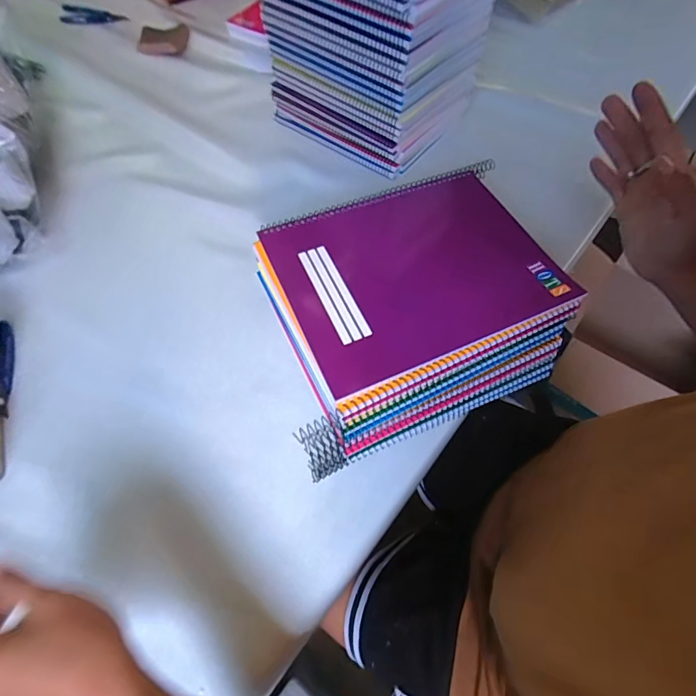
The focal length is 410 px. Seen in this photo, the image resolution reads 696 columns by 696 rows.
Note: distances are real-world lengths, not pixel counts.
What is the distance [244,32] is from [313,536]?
0.928 meters

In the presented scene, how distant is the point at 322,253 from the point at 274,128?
0.422 meters

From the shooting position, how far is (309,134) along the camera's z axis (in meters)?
0.674

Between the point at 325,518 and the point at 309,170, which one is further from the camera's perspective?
the point at 309,170

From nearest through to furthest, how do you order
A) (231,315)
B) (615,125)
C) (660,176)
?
(660,176) < (615,125) < (231,315)

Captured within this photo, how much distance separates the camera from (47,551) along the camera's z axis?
0.369 metres

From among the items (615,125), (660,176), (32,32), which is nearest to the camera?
(660,176)

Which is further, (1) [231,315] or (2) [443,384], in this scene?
(1) [231,315]

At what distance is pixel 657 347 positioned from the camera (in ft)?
3.420

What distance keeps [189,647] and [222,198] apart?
540mm

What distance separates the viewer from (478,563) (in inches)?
17.60

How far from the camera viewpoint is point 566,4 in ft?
3.134

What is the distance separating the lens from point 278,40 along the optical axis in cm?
59.9

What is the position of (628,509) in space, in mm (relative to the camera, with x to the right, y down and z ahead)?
(171, 99, 234)

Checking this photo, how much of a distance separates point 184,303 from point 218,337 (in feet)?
0.228

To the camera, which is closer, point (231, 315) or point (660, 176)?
point (660, 176)

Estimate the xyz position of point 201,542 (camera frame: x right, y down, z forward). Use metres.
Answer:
(-0.130, 0.176, 0.375)

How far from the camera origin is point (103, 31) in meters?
0.832

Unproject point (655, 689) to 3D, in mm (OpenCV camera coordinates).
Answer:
(129, 143, 158)

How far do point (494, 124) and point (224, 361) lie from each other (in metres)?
0.606

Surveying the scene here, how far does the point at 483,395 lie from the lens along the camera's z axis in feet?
1.355

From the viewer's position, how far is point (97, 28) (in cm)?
83.5

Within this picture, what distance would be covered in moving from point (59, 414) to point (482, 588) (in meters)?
0.480
